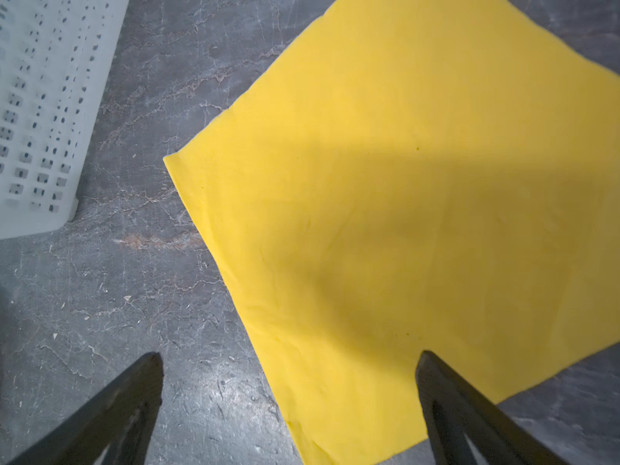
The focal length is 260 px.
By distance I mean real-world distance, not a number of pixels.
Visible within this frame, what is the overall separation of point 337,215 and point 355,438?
10.3 cm

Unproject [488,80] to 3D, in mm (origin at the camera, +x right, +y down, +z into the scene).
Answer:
(84, -68, 129)

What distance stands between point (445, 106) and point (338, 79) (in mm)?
59

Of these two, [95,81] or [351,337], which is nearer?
[351,337]

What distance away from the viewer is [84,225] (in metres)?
0.208

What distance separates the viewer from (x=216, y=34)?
18.4 centimetres

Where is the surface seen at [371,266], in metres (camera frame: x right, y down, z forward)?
(0.031, 0.016, 0.137)

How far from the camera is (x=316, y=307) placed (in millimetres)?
142

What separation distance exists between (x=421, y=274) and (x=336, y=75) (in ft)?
0.373

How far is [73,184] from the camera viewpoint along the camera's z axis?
0.203 m

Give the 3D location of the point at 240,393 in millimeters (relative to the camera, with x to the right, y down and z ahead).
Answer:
(-41, 87, 151)

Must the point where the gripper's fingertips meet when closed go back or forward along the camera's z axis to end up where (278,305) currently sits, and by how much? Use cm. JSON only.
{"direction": "forward", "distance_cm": 5.2}

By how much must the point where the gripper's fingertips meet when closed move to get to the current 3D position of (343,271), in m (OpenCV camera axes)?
(0.026, -0.028, 0.045)

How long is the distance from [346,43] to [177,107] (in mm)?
129

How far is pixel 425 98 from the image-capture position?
0.136 metres

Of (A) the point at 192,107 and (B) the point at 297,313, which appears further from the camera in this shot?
(A) the point at 192,107

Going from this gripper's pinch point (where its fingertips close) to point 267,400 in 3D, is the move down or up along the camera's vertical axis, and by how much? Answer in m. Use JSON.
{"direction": "down", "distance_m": 0.040}

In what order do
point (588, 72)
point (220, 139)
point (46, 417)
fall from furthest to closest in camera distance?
point (46, 417) > point (220, 139) > point (588, 72)

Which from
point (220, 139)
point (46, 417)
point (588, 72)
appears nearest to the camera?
point (588, 72)

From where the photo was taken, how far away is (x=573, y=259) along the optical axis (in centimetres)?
11.5

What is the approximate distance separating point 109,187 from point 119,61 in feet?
0.356

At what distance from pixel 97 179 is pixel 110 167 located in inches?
0.68

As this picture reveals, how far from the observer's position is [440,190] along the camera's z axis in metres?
0.132

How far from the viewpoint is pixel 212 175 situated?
0.545 feet

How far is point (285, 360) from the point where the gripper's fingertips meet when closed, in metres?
0.051

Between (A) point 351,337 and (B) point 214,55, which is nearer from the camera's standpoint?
(A) point 351,337

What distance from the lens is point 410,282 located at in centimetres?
13.1
